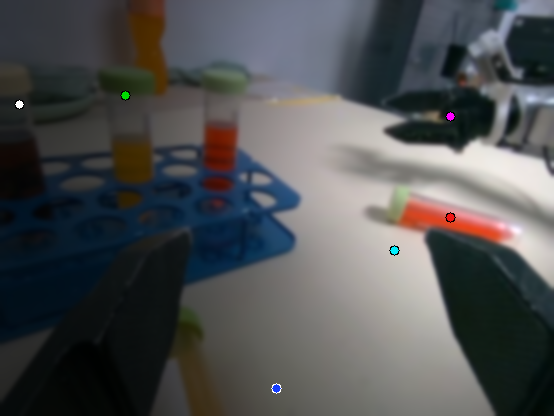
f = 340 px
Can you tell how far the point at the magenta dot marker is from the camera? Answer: 15.4 inches
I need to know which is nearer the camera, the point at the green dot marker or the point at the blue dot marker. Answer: the point at the blue dot marker
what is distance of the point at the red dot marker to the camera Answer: 12.4 inches
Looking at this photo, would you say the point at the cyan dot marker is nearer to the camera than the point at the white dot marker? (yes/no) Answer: no
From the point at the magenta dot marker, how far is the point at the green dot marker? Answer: 13.6 inches
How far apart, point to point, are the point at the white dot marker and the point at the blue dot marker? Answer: 8.1 inches
